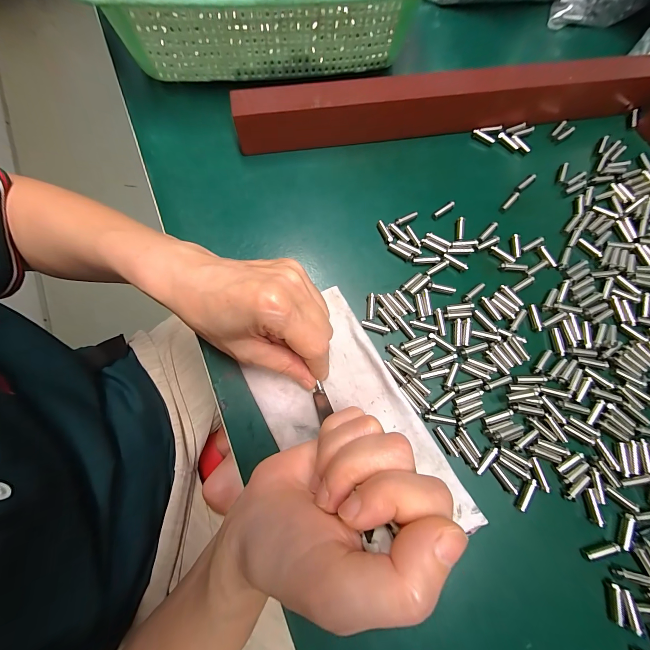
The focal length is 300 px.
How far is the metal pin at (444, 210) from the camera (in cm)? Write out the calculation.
Opposite edges: (432, 218), (454, 202)
True span: about 2.3 cm
Span in pixels = sqrt((454 - 432)^2 + (218 - 202)^2) = 27 px
Depth = focal length * true span / span in pixels = 300 * 2.3 / 27 = 25.6 cm
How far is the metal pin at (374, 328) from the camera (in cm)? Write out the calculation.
Opposite edges: (361, 323), (390, 332)
True span: about 2.2 cm
Span in pixels = sqrt((390 - 361)^2 + (332 - 323)^2) = 30 px
Depth = focal length * true span / span in pixels = 300 * 2.2 / 30 = 22.0 cm
